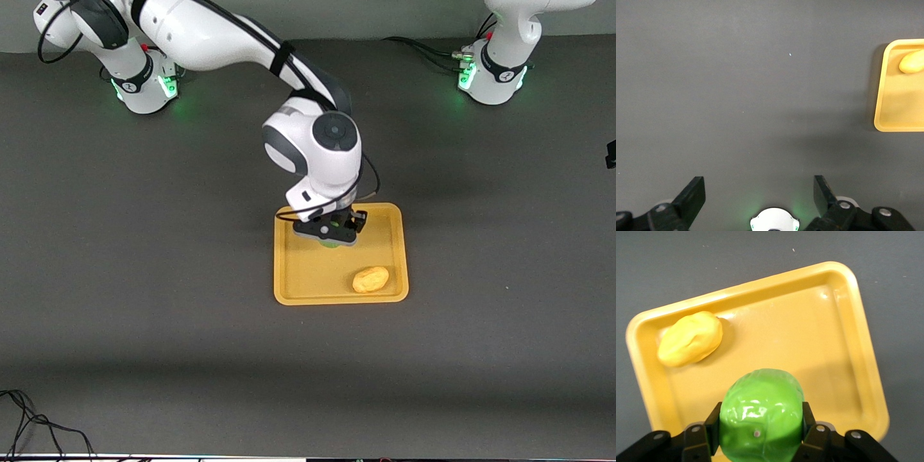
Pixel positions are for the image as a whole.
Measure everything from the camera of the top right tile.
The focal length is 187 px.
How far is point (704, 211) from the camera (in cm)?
71.4
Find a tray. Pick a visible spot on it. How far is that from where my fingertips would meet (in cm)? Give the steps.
Where the fingertips would meet: pixel (759, 187), depth ~ 16.4 cm
Tray: pixel (885, 103), depth ~ 55.8 cm
Forward = object depth - fingertip depth = 55.8 - 16.4 = 39.4 cm
Right of the fingertips ~ 35.5 cm
Down from the fingertips ~ -10.4 cm
Straight-line distance = sqrt(forward**2 + right**2 + down**2) = sqrt(39.4**2 + 35.5**2 + (-10.4)**2) = 54.0 cm
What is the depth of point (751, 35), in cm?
52.5
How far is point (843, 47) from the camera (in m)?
0.525
